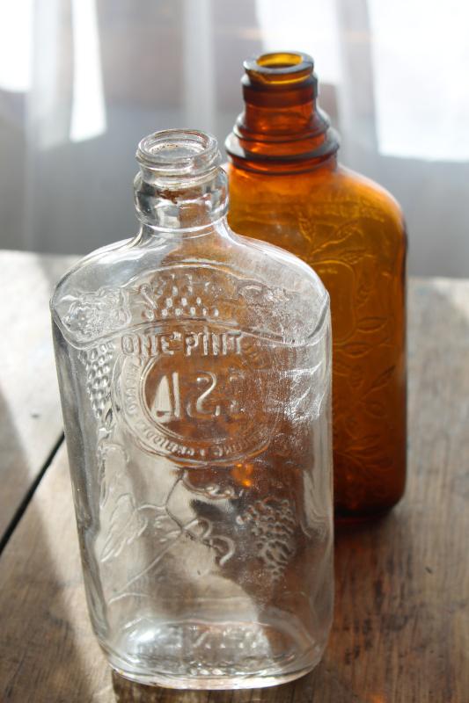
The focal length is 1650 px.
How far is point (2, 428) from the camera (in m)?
0.731
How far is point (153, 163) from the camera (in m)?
0.538
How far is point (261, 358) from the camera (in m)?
0.565
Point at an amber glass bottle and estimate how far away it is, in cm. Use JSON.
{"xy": [339, 253], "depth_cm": 63.0}
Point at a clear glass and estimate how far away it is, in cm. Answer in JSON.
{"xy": [201, 438], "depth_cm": 57.5}
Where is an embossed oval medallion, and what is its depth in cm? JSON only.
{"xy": [196, 393], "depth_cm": 57.2}
